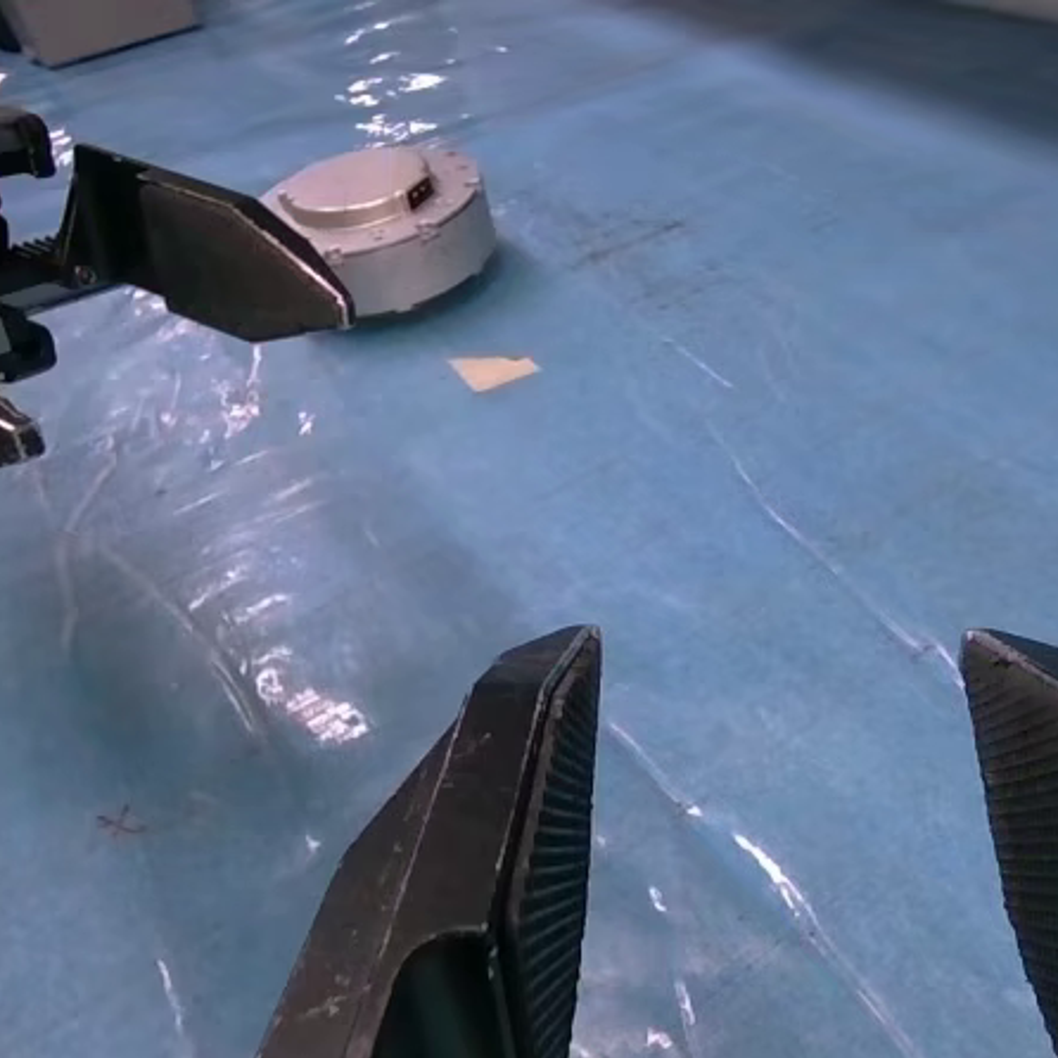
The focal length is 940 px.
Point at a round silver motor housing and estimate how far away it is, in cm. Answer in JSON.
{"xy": [375, 226], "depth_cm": 34.6}
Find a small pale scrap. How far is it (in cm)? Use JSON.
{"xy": [492, 371], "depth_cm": 32.8}
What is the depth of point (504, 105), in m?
0.515
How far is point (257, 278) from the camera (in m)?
0.178
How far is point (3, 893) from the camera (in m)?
0.202
